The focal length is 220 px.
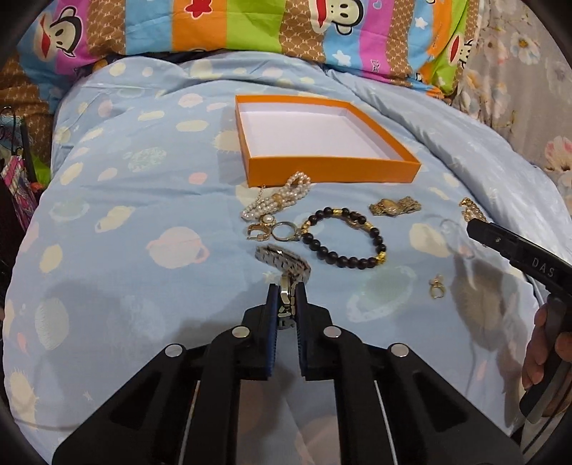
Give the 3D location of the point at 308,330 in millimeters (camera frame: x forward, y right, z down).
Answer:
(82, 9, 39)

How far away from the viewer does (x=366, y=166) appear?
207mm

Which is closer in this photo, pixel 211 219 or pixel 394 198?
pixel 211 219

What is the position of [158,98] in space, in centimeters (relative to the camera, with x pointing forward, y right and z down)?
(33.9, -26.4, -27.9)

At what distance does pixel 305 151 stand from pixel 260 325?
219 mm

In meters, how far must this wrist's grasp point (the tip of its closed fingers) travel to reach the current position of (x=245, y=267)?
0.035

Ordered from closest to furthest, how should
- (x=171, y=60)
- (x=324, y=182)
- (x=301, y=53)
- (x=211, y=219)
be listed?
(x=211, y=219) < (x=324, y=182) < (x=171, y=60) < (x=301, y=53)

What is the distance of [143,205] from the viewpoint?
171 millimetres

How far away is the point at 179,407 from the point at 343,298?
0.393ft

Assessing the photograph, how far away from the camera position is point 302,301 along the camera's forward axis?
100 millimetres

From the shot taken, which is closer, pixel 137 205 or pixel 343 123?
pixel 137 205

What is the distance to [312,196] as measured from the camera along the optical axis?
200mm

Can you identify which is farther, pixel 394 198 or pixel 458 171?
pixel 458 171

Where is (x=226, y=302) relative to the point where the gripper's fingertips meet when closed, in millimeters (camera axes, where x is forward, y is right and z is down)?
(0, -37, 9)

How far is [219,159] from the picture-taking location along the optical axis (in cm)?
22.4

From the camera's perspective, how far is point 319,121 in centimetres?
32.2

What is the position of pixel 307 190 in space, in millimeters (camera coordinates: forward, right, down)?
(199, 20, -38)

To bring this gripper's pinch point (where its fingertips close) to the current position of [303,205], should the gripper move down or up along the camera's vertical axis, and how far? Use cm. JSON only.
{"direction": "up", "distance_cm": 5.9}

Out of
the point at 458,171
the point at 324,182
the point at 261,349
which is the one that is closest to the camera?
the point at 261,349

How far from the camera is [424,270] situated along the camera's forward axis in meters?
0.163

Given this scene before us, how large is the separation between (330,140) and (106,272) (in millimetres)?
298

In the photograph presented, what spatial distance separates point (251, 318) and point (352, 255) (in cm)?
10.2

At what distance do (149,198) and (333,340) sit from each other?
19.4 centimetres

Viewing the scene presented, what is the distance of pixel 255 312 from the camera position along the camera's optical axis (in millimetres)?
94

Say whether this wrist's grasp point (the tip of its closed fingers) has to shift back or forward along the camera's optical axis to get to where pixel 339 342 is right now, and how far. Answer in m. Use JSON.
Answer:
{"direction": "back", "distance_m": 0.060}

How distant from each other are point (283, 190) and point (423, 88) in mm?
910

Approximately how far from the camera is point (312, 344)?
7.5 centimetres
